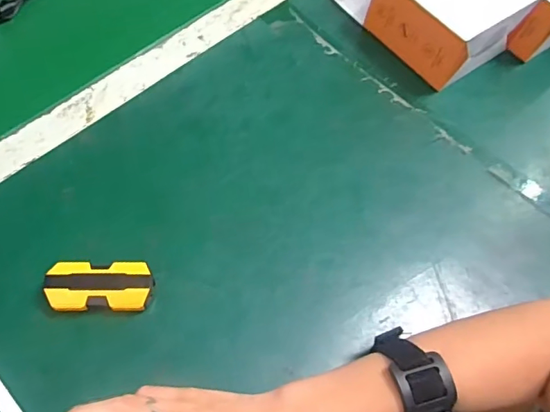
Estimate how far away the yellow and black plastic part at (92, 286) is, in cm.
36.5
